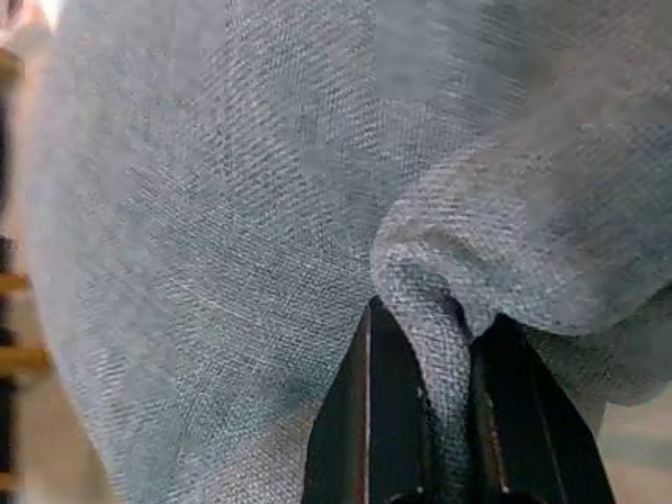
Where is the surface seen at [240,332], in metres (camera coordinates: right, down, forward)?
(-0.017, 0.014, 0.113)

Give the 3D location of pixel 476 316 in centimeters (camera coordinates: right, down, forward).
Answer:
(1.7, 0.8, 7.6)

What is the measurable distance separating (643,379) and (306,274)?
6.1 centimetres

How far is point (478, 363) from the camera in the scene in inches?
2.98

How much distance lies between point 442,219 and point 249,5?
52 mm

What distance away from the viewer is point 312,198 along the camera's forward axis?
0.338 ft

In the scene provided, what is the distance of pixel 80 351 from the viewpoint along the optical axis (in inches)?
5.40

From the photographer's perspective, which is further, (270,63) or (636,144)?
(270,63)

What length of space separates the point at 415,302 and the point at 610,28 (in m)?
0.040

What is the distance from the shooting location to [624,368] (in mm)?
101

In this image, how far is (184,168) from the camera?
11.4cm

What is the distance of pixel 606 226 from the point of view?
0.065m

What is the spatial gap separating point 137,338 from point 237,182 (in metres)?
0.040

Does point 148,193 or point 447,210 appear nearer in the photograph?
point 447,210

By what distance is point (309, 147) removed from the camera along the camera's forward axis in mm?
101

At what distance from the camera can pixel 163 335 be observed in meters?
0.122

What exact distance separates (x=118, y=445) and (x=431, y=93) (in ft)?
0.297

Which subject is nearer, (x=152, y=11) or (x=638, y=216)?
(x=638, y=216)

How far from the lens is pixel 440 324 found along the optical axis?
7.7cm

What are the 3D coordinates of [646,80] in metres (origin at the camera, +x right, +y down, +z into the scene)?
(0.032, -0.018, 0.063)
